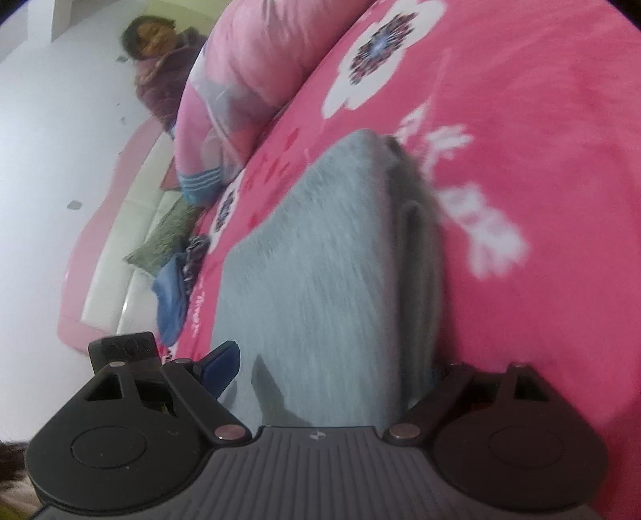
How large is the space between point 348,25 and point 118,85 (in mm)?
1832

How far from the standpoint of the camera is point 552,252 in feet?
0.321

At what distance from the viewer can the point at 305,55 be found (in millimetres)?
497

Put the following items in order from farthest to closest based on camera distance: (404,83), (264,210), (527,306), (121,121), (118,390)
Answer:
(121,121), (264,210), (404,83), (527,306), (118,390)

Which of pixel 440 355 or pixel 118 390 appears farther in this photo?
pixel 440 355

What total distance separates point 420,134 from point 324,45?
18.16 inches

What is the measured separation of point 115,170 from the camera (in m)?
1.262

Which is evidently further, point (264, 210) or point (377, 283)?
point (264, 210)

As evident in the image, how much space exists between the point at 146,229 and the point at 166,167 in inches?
14.52

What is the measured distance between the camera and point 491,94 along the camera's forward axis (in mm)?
149

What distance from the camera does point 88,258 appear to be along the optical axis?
1.130m

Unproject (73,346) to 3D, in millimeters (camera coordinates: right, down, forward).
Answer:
(-1123, 320, 1004)

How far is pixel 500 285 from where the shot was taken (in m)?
0.116

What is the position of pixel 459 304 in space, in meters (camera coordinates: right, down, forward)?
(0.068, 0.013, 0.132)

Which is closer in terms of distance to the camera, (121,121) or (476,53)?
(476,53)

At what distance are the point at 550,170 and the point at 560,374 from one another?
9.4cm

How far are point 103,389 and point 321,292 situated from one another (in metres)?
0.092

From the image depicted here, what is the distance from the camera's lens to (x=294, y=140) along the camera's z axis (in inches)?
19.60

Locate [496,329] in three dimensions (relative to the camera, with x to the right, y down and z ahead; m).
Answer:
(0.077, 0.023, 0.111)

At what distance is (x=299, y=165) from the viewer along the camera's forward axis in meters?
0.416

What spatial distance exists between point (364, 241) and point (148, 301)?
1.366 meters

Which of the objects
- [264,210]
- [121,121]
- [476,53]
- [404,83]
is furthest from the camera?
[121,121]

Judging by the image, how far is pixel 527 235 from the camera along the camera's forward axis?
11.1 centimetres
